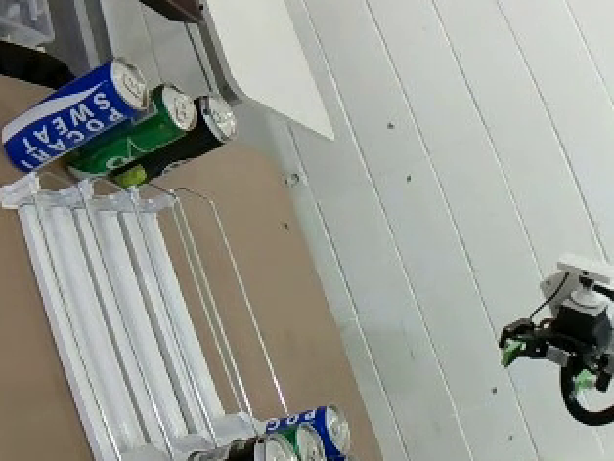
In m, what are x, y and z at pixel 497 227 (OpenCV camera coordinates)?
(0.560, -0.012, 2.042)

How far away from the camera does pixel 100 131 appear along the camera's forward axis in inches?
22.60

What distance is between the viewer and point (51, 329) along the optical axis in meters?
0.560

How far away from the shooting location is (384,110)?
2.163 m

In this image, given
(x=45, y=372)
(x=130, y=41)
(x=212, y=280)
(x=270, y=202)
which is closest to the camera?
(x=45, y=372)

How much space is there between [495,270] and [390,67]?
703 millimetres

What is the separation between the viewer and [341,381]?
1125 mm

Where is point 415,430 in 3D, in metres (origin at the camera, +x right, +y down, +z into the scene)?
(0.333, 0.619, 2.119)

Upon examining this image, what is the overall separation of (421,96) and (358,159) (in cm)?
27.4

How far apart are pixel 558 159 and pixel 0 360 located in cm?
180.2

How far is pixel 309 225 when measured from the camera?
2.250 m

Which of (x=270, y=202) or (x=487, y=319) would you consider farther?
(x=487, y=319)

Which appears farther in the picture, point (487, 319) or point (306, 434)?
point (487, 319)

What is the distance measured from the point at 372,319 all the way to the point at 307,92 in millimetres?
812

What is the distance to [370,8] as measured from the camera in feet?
7.124

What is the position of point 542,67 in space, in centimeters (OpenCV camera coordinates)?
(69.4, -49.4, 200.1)

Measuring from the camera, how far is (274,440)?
1.737ft

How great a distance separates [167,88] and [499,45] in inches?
64.30

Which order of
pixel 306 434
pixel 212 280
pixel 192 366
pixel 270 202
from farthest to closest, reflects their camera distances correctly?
1. pixel 270 202
2. pixel 212 280
3. pixel 192 366
4. pixel 306 434

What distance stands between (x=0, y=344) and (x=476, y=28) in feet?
6.124

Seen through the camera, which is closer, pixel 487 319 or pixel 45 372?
pixel 45 372

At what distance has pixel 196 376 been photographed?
0.730 meters

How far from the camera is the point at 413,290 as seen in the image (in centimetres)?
212.7
